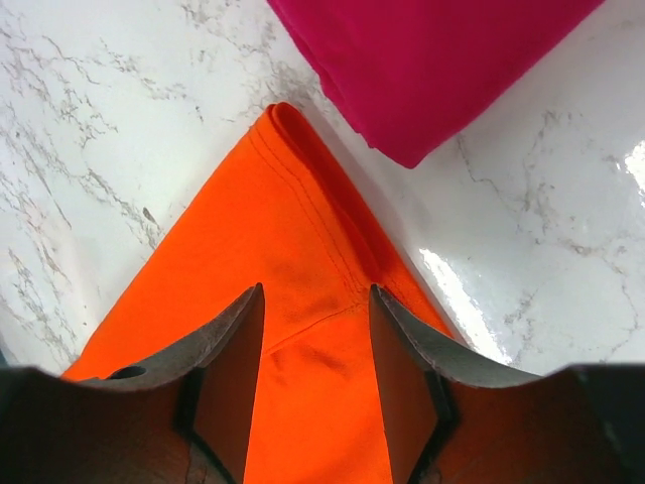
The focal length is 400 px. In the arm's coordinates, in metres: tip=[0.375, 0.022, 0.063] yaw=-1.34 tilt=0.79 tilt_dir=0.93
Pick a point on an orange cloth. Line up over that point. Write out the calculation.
Orange cloth: at (278, 219)
Spot straight below the gripper: (360, 268)
Gap right in the picture ≈ -0.045 m
Gap up in the picture ≈ 0.017 m
Picture right, in the arm's axes = (cos(yaw), sin(yaw)) = (cos(-1.34), sin(-1.34)) = (0.229, -0.973)
Picture up, in the arm's axes = (-sin(yaw), cos(yaw)) = (0.973, 0.229)
Move = gap right · picture right + gap up · picture up = -0.045 · (0.229, -0.973) + 0.017 · (0.973, 0.229) = (0.006, 0.048) m
Goal = tip + move = (0.375, 0.022) + (0.006, 0.048) = (0.381, 0.070) m
Length of the move = √(0.006² + 0.048²) = 0.048 m
Lined up to begin with (within 0.02 m)? 0.048 ≥ 0.02, so no
